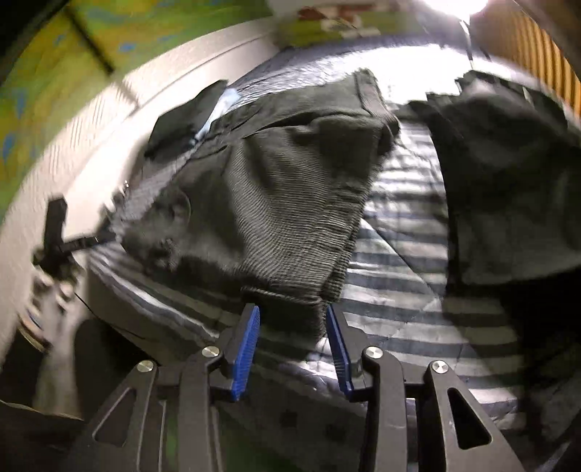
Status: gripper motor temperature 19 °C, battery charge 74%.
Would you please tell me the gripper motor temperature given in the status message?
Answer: The gripper motor temperature is 19 °C.
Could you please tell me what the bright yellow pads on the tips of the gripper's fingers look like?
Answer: The fingertip pads are blue, not yellow.
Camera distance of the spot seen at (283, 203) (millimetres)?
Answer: 213
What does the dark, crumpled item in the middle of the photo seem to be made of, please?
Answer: Fabric
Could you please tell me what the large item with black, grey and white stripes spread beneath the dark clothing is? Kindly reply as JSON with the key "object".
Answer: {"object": "striped bedding"}
